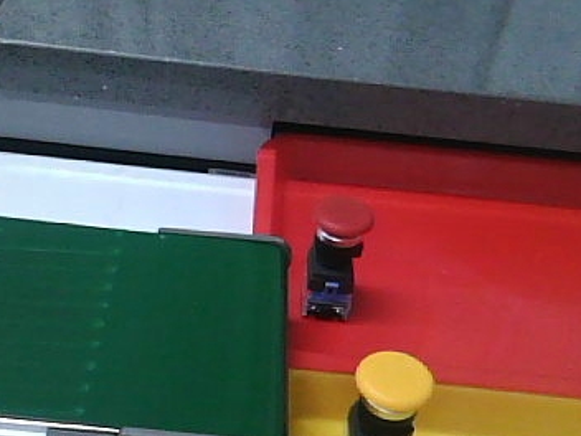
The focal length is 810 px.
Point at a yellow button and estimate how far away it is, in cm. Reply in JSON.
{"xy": [395, 382], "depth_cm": 39.2}
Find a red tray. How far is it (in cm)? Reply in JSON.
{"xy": [527, 274], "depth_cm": 57.9}
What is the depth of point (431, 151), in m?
0.623
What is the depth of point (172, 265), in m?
0.457
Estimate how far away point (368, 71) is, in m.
0.593
